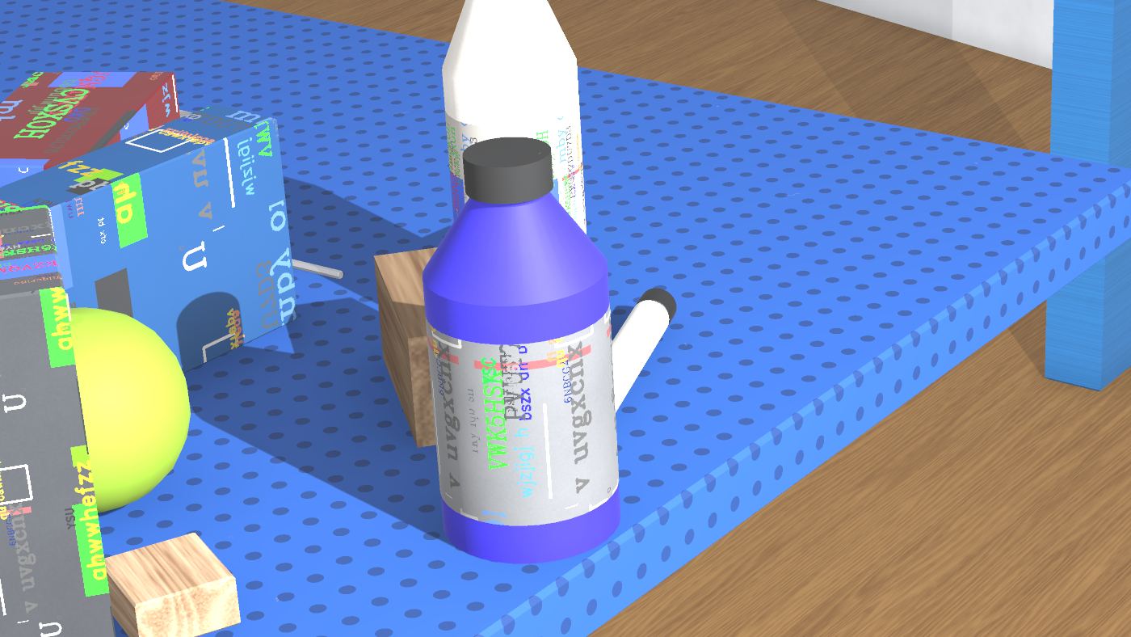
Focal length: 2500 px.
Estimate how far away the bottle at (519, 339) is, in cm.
87.1
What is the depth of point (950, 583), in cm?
248.2
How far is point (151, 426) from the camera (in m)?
0.891
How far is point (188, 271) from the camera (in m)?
1.018
